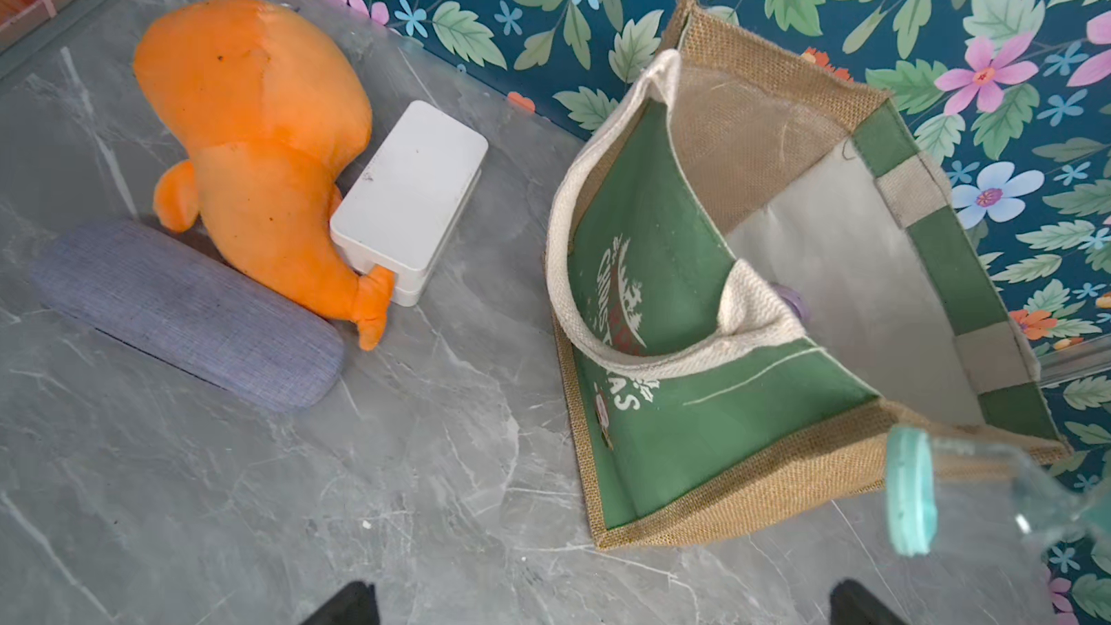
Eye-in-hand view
A straight line from the white box at 392,223 to the soft orange plush toy at 250,82 would be 105 millimetres long.
The estimated length of the white box is 141 millimetres.
